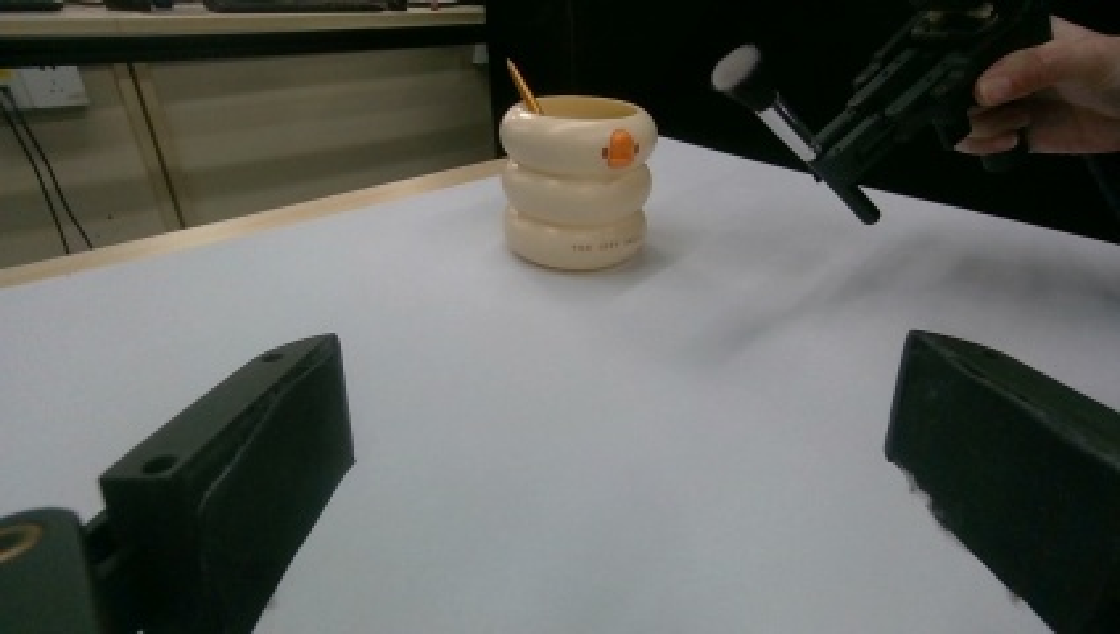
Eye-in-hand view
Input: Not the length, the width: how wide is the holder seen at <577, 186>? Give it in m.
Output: approximately 0.096 m
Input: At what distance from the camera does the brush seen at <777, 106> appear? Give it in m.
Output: approximately 0.300 m
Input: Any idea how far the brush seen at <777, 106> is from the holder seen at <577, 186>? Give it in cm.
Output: approximately 12.1 cm
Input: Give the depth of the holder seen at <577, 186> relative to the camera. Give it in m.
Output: approximately 0.353 m
